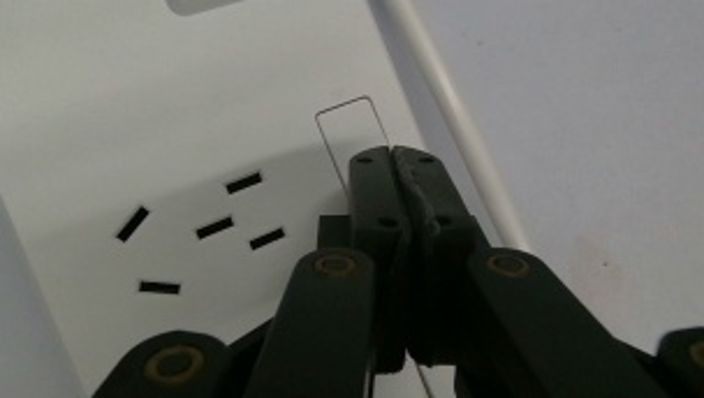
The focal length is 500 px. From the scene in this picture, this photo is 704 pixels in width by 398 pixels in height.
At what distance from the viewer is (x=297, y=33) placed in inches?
4.33

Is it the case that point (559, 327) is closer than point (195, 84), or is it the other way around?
point (559, 327)

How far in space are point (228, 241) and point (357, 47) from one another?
0.170ft

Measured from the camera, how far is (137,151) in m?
0.10

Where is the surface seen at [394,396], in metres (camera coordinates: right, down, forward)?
(0.009, 0.043, 0.111)

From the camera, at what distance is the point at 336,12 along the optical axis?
0.370 feet

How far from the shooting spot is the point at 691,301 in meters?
0.17

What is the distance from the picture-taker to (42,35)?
97mm

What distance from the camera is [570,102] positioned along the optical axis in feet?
0.51

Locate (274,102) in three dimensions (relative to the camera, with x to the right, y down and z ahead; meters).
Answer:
(-0.017, -0.021, 0.108)

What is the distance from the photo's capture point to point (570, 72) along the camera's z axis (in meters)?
0.16

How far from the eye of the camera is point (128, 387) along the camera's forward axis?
55mm

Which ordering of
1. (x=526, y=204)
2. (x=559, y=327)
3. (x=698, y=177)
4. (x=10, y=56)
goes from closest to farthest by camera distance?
(x=559, y=327)
(x=10, y=56)
(x=526, y=204)
(x=698, y=177)

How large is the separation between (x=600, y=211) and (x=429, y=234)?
0.10 m

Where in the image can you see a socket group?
(202,232)

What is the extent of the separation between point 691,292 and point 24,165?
7.61 inches

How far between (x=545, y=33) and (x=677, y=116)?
2.29 inches

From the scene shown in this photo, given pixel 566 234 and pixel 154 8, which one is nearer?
pixel 154 8
